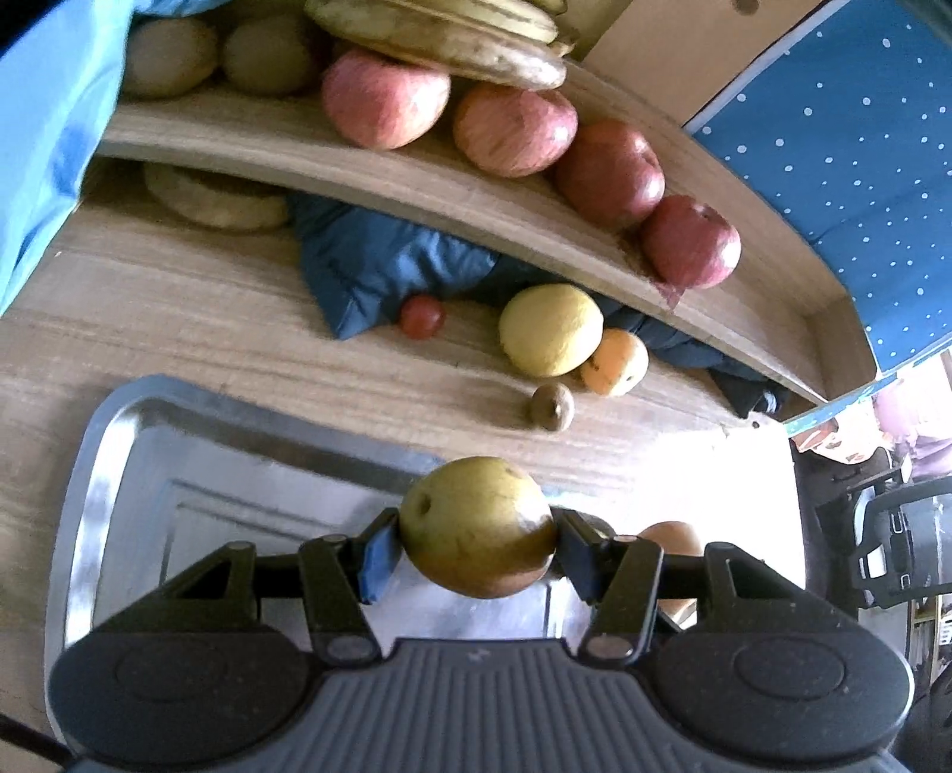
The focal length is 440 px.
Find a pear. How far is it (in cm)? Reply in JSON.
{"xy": [476, 527], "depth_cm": 11.8}
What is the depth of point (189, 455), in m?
0.170
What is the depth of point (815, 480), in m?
1.591
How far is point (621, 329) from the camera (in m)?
0.271
